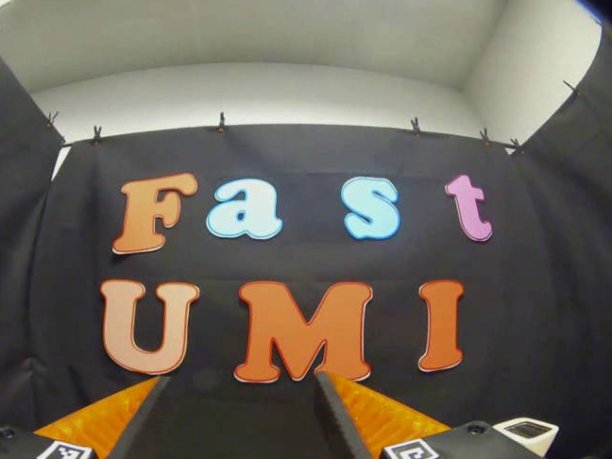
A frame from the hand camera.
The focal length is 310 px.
Could you estimate how far pixel (428, 113) is from the camera, in inches? Answer in JSON.
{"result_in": 82.1}

How far does pixel (301, 410) lie from the point of view of this shot, in inches? Answer in JSON.
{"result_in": 25.0}

Pixel (80, 441) is it farther from camera than pixel (153, 296)? Answer in JSON.
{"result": false}

Checking: how far is pixel (287, 452) from my camera right now, in inches? Answer in JSON.
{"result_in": 22.8}

Quick one: depth of pixel (297, 223), in inches? Answer in JSON.
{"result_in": 33.0}

